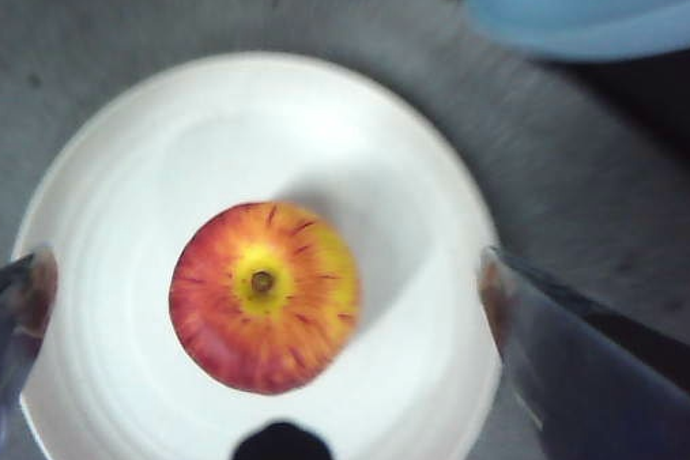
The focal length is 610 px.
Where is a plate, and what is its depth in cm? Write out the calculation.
Location: (236, 135)
Edges: (256, 53), (256, 429)
Size in pixels = 429 - 53 = 376 px
Real size ~ 16.1 cm
Depth = focal length * real size / size in pixels = 610 * 16.1 / 376 = 26.1 cm
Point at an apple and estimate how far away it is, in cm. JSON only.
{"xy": [261, 293], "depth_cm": 20.4}
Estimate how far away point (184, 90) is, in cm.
27.3
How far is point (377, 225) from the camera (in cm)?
27.0
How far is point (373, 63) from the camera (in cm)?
28.9
